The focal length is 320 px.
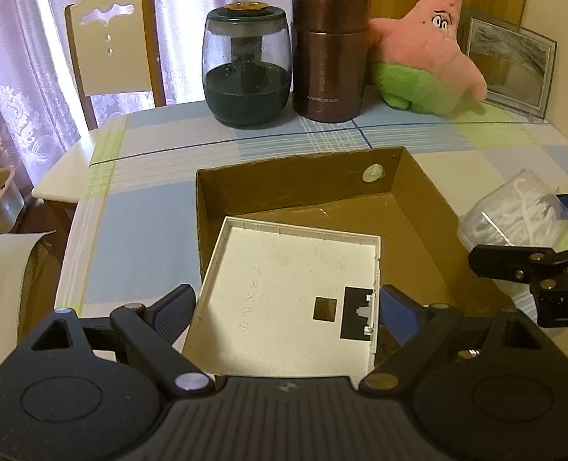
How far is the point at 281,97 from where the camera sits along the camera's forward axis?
1.376ft

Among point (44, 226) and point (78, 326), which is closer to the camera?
point (78, 326)

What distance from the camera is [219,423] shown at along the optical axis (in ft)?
0.165

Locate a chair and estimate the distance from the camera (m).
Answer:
[114, 52], 0.834 m

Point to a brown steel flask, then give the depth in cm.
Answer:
[329, 56], 37.4 cm

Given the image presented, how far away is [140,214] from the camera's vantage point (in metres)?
0.324

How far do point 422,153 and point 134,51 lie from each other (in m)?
0.907

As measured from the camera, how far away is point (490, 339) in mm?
70

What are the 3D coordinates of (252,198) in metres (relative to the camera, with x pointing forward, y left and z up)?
(0.310, 0.031, 0.031)

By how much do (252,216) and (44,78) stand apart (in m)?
1.314

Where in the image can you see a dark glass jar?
(246, 69)

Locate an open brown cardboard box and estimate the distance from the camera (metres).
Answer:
(296, 178), 0.306 metres

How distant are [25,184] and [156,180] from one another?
1518 millimetres

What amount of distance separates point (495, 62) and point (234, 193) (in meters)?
0.542

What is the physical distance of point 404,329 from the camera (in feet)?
0.362

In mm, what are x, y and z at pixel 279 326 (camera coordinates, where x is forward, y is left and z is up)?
(144, 2, -44)

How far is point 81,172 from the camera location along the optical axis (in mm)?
882

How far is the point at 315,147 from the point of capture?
16.03 inches

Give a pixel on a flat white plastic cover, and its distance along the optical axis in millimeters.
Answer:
(279, 295), 154 millimeters

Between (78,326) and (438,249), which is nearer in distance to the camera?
(78,326)

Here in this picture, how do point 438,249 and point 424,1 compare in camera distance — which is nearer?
point 438,249

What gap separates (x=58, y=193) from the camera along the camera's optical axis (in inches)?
32.45
